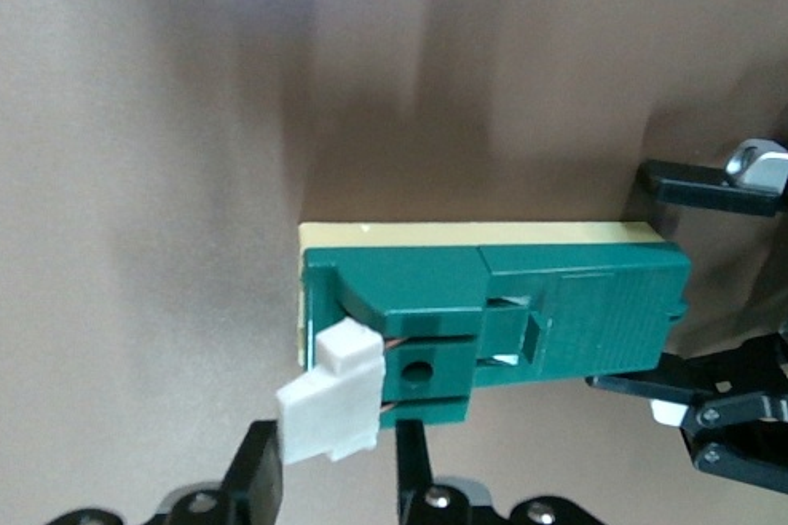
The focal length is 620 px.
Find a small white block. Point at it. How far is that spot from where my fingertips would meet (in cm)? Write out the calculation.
Where the fingertips would meet: at (360, 455), depth ~ 16.4 cm
Small white block: at (326, 402), depth ~ 14.6 cm
Ahead = object depth - fingertip depth = 14.6 - 16.4 = -1.8 cm
Right of the fingertips ~ -0.7 cm
Down from the fingertips ~ -1.9 cm
Straight-line distance = sqrt(ahead**2 + right**2 + down**2) = sqrt((-1.8)**2 + (-0.7)**2 + (-1.9)**2) = 2.7 cm
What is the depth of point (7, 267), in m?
0.18
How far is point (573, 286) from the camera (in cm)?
18.0
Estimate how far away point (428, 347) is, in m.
0.16
